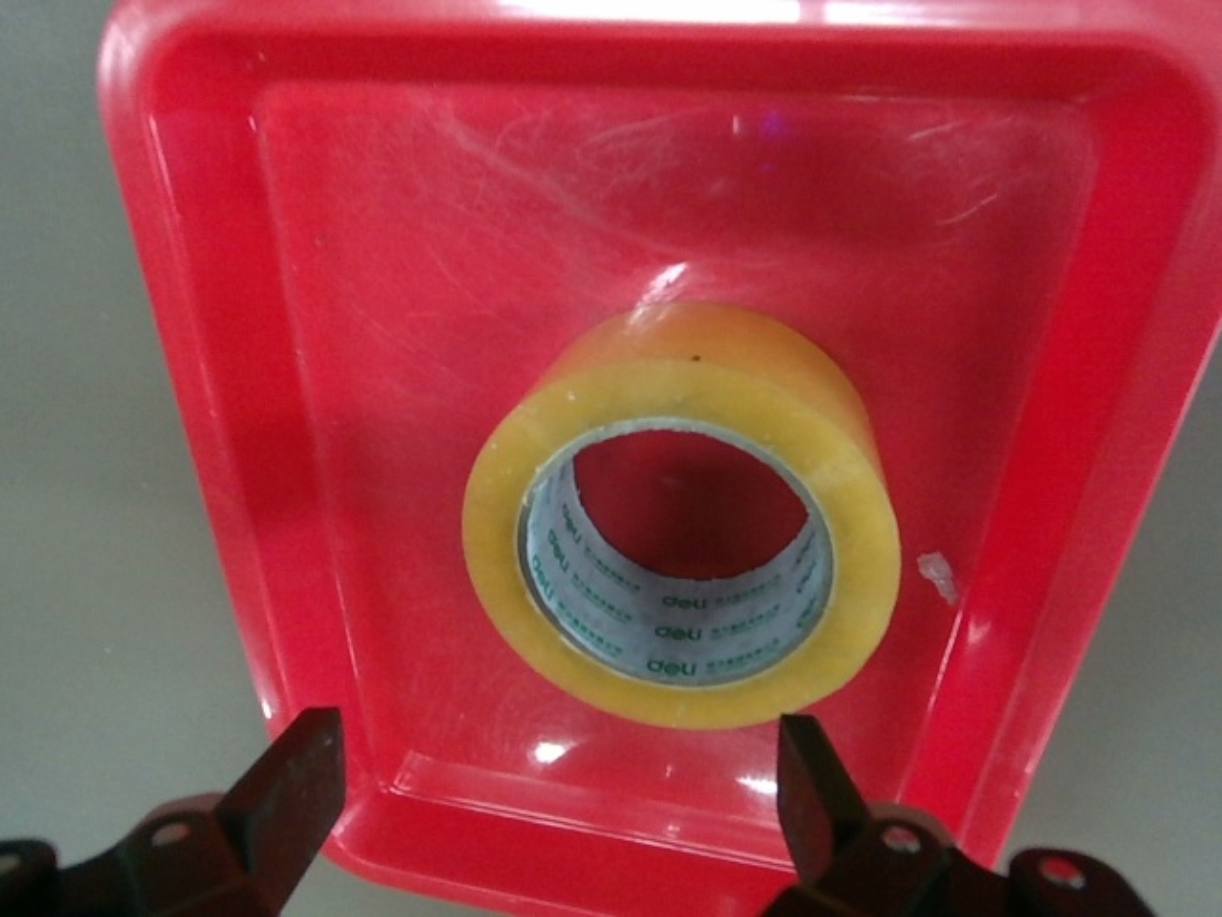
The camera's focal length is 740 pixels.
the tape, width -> 11.0 cm
